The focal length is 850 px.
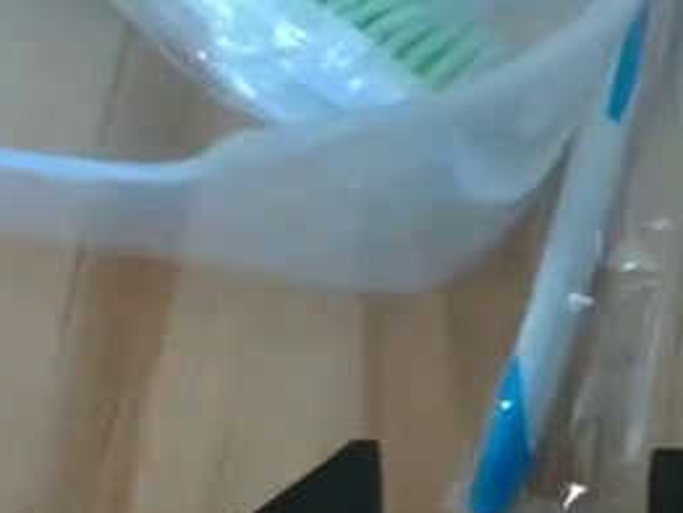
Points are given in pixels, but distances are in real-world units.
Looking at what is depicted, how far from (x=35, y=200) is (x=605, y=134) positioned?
0.090 metres

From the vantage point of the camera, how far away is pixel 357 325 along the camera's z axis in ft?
0.434

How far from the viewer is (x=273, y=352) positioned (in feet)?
0.438

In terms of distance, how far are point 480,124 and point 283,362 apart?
47mm

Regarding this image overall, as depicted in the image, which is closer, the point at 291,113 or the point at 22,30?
the point at 291,113

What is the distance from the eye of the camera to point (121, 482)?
0.132 meters

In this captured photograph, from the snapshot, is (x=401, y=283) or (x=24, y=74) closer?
(x=401, y=283)

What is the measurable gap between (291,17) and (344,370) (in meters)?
0.052

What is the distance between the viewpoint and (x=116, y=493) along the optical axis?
132 millimetres

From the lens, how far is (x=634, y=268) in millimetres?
127

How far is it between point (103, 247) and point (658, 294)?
0.289 ft

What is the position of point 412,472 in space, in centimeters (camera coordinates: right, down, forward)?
(1.1, 3.2, 12.5)

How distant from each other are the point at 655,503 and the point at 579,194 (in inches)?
1.84

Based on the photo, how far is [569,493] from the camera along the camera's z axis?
0.120 m

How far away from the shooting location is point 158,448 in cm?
13.3

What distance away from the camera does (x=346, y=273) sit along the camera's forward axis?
0.434 feet

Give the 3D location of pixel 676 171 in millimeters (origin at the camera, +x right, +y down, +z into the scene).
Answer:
(53, -13, 130)

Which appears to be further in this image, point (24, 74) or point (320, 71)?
point (24, 74)

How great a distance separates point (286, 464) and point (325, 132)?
0.050 metres

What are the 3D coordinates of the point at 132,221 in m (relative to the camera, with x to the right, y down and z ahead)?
(-0.032, -0.005, 0.138)

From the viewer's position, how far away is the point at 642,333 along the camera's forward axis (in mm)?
124
